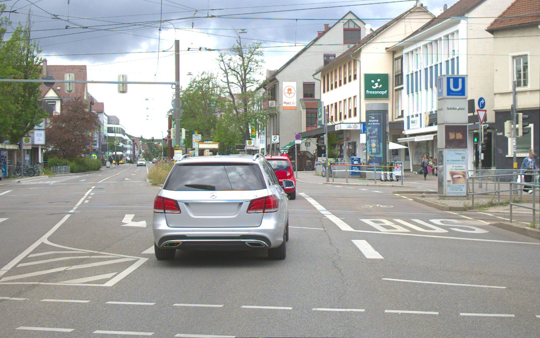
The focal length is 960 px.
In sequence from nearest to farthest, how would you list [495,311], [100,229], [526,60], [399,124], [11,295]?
1. [495,311]
2. [11,295]
3. [100,229]
4. [526,60]
5. [399,124]

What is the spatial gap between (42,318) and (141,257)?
16.9ft

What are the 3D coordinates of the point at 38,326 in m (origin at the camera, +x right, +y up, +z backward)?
(-2.03, -1.41, -8.51)

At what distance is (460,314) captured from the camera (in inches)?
361

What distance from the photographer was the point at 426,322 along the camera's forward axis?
880 cm

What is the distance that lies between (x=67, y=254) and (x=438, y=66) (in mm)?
55903

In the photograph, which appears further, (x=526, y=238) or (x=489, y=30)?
(x=489, y=30)

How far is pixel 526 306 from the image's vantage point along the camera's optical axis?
383 inches

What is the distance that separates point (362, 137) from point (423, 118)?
27.5 ft

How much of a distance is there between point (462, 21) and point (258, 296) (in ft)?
179

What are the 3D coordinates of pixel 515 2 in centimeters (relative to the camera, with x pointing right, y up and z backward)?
(1558, 1024, -6084)

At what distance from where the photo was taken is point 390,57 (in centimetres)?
7752

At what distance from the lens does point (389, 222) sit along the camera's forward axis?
21.4 metres

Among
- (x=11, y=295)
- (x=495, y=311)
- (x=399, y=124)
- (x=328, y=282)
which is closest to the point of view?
(x=495, y=311)

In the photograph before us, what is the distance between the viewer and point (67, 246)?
1591cm

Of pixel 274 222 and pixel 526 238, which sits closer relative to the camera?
pixel 274 222

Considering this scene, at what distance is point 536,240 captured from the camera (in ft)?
56.7

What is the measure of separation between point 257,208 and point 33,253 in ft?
15.4

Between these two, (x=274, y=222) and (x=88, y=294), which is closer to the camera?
(x=88, y=294)

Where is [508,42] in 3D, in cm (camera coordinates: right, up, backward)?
(1367, 695, -5486)

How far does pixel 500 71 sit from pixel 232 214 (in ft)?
168

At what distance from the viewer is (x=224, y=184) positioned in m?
12.3

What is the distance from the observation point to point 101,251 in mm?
14965
